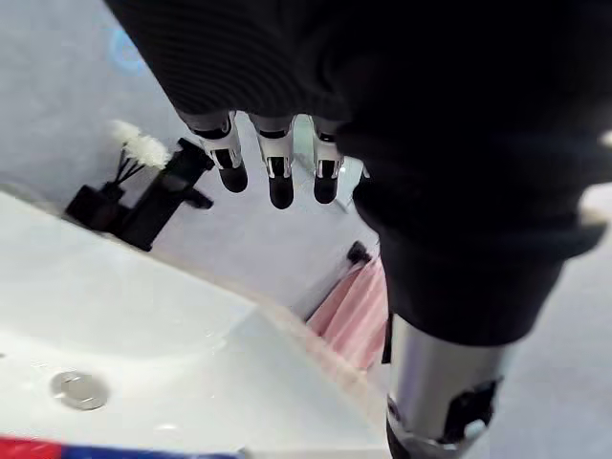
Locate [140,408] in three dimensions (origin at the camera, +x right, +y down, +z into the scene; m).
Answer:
(-0.180, 0.172, 0.302)

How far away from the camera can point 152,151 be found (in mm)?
360

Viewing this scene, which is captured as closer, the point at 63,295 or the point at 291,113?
the point at 291,113

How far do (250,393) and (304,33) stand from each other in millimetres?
395

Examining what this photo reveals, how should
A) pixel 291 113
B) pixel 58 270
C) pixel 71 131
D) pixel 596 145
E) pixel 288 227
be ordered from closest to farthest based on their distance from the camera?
1. pixel 596 145
2. pixel 291 113
3. pixel 58 270
4. pixel 71 131
5. pixel 288 227

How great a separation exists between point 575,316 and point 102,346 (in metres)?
1.223

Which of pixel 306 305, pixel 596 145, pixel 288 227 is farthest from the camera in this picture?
pixel 306 305

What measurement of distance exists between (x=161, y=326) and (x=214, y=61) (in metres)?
0.413

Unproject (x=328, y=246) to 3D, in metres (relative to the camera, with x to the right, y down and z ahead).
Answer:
(0.039, 0.013, 0.766)

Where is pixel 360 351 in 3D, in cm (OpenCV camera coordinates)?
(14.0, 33.3, 88.1)

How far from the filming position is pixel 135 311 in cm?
37.4

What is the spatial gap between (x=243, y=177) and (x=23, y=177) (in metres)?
0.342

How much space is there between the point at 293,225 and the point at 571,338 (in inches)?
37.90

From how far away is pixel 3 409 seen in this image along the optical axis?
212 mm

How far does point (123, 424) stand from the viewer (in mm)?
273

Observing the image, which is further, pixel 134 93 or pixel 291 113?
pixel 134 93

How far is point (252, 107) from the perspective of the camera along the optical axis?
0.077 metres

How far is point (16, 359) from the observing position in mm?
262

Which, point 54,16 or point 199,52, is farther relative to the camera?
point 54,16

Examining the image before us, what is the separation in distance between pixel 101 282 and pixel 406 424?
374 millimetres

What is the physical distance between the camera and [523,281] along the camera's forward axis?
61mm

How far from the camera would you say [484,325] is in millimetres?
68

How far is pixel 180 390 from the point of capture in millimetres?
353
